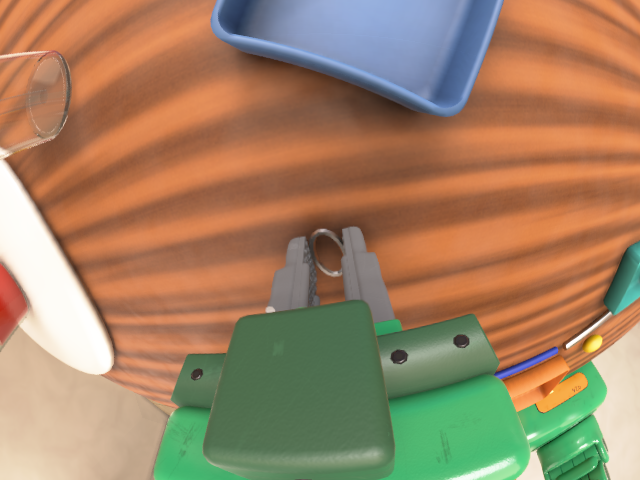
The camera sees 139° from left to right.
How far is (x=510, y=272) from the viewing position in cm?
17.7

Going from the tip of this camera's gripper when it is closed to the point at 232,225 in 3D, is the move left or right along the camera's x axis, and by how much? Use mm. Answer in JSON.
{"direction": "left", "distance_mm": 59}

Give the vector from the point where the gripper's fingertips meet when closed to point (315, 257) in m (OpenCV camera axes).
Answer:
(-0.008, 0.003, -0.002)

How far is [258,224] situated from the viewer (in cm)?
15.6

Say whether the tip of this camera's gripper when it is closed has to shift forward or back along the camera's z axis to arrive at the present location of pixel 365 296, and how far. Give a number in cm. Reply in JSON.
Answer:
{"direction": "back", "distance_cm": 6.0}

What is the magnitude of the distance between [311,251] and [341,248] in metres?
0.018

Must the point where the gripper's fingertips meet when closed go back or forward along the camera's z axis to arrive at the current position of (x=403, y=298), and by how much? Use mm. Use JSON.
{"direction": "forward", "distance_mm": 29}

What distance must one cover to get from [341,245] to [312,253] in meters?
0.018

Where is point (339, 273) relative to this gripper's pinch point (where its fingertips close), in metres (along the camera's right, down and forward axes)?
(0.007, 0.014, 0.003)

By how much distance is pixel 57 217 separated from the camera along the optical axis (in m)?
0.149

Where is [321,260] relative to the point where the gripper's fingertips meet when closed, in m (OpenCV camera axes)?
(-0.004, 0.006, 0.011)

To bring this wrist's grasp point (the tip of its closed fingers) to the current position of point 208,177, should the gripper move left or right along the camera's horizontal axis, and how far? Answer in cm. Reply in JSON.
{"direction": "left", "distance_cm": 7.0}

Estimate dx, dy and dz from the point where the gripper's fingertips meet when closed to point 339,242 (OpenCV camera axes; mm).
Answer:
(6, -6, -8)

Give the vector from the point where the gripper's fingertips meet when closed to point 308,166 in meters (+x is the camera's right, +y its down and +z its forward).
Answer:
(-0.011, -0.047, -0.020)

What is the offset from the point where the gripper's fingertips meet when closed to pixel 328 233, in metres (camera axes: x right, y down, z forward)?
(0.000, -0.011, -0.011)

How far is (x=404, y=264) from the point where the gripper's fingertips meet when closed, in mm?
54

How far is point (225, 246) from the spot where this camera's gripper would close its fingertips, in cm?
6.7

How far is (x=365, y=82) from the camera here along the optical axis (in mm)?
88

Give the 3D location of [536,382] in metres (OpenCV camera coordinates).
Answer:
(0.315, 0.207, 0.250)

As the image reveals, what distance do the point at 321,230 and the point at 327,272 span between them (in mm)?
29
